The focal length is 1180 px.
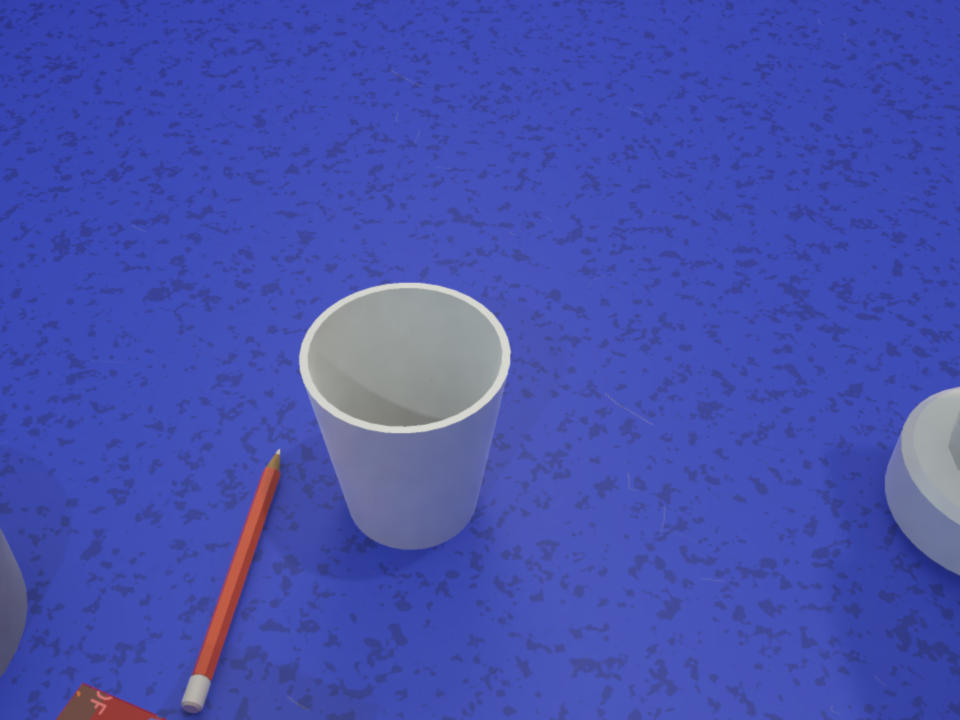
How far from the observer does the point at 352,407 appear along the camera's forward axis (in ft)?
1.611

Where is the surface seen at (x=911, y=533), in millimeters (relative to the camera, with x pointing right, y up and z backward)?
(177, -71, -486)

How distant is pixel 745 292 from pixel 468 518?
7.94 inches

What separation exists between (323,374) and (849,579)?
22.8 centimetres

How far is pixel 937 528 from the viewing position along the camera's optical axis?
1.545 ft

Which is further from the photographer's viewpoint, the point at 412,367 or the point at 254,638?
the point at 412,367

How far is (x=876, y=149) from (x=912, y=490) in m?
0.278

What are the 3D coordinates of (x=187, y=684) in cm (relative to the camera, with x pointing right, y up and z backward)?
(-11.0, -12.2, -44.4)

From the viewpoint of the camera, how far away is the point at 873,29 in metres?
0.780

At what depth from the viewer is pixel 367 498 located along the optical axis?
1.515 ft

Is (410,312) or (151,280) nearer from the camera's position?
(410,312)

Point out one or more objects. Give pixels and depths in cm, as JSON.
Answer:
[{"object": "pencil", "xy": [231, 590], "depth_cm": 46.5}]

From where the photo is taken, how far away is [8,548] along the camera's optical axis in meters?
0.459

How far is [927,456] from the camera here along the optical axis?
0.480 metres

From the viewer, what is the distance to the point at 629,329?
580mm

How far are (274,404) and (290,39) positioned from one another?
31.9cm

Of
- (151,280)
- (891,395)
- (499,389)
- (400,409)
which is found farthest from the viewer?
(151,280)

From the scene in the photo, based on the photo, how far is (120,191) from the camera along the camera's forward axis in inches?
25.70
